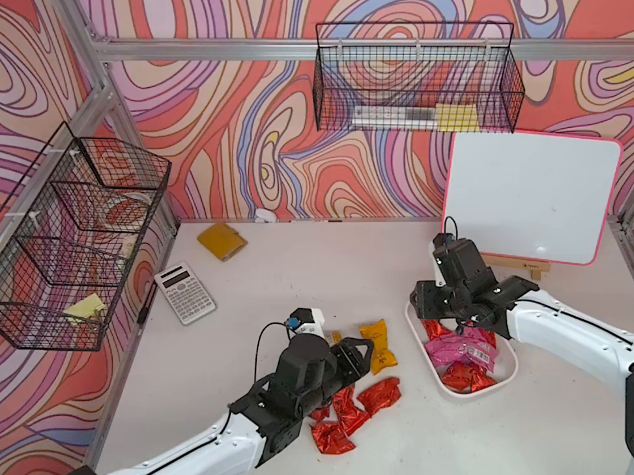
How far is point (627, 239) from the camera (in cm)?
123.1
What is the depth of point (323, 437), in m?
0.847
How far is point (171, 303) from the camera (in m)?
1.048
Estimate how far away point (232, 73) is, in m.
0.972
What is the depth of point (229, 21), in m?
0.893
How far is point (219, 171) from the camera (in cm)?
114.8
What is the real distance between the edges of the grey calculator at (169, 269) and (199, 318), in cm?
15.6
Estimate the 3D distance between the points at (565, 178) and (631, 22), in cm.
31.3
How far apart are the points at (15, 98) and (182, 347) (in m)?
0.535
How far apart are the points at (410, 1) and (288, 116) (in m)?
0.346
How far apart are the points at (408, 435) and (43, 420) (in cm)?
62.5
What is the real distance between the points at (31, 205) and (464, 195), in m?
0.796
